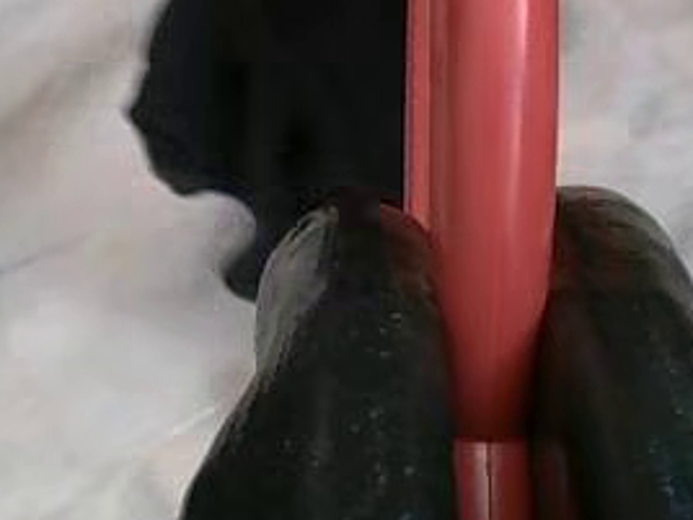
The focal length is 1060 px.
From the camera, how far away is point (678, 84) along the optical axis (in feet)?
3.208

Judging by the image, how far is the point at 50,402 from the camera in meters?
0.844

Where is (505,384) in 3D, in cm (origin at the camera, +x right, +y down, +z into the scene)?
(1.1, 0.9, 7.5)

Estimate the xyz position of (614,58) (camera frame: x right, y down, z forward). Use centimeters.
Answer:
(26.0, -19.5, 98.7)

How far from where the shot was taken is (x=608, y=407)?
64 mm

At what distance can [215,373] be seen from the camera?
0.859m

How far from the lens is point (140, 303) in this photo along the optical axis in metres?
0.875

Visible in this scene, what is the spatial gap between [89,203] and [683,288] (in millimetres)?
862

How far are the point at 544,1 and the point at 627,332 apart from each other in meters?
0.026

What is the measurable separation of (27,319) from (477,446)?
0.836 metres

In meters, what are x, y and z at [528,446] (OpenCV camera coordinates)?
(0.013, 0.013, 0.075)

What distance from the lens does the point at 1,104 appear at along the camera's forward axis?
92.7 cm

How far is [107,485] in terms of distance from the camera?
0.824 metres

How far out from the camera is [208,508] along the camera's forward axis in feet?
0.206

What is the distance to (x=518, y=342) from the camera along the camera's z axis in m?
0.075
